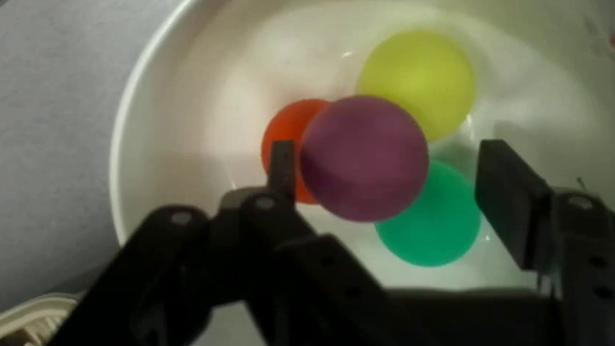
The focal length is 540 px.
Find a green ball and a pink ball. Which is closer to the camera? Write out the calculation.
Green ball: pixel (430, 233), depth ≈ 19.3 cm
Pink ball: pixel (365, 145), depth ≈ 16.0 cm
Depths: 16.0 < 19.3
Closer: pink ball
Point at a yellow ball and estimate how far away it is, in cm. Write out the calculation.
Location: (417, 72)
Opposite edges: (375, 47), (469, 110)
Span in the image = √((469 - 375)² + (110 - 47)²) = 113 px
True span ≈ 4.1 cm
Distance from the camera = focal length × true span / span in the image = 540 × 4.1 / 113 = 19.6 cm
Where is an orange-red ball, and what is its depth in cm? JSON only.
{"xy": [287, 126], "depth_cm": 20.6}
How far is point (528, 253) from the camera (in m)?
0.134
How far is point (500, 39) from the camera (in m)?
0.195
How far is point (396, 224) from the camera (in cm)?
19.6
